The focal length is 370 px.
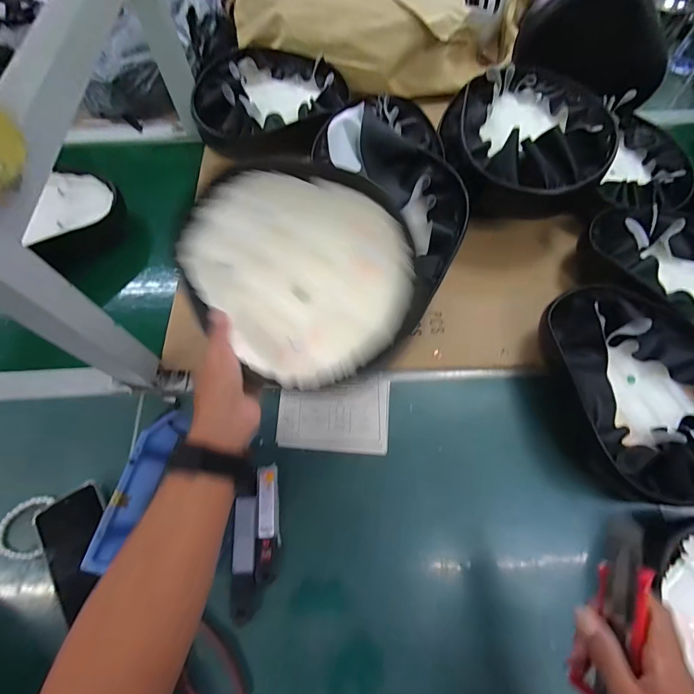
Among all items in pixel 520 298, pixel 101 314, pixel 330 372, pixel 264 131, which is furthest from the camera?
pixel 264 131

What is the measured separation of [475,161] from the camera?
0.543m

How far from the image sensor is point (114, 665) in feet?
0.758

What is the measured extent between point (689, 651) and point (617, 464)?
0.180 m

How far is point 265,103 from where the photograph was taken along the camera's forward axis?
0.686 meters

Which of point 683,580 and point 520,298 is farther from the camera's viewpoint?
point 520,298

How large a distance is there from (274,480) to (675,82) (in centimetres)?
124.7

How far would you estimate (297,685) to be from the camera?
0.392 m

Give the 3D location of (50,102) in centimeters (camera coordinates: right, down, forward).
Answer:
(-27.5, -22.6, 34.5)

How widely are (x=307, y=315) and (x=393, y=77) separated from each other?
2.100 feet

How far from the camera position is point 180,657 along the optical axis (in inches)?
10.34

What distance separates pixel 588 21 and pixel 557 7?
0.194 feet

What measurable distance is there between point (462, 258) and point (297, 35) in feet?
1.688

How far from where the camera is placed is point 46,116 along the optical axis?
1.120 feet

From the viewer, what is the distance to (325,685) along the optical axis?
0.396 metres

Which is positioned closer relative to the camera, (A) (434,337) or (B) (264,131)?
(A) (434,337)

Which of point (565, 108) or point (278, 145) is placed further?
point (278, 145)

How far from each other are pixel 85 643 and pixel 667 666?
382 mm

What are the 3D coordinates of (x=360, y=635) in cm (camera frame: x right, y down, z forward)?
(1.5, 32.8, 42.0)

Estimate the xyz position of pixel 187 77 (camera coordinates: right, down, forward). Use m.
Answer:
(-0.284, -0.480, 0.664)

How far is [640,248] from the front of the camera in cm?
54.8

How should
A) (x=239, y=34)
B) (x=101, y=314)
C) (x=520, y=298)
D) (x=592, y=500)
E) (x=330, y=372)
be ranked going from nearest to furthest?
(x=330, y=372) < (x=101, y=314) < (x=592, y=500) < (x=520, y=298) < (x=239, y=34)

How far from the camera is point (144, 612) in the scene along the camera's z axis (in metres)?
0.248
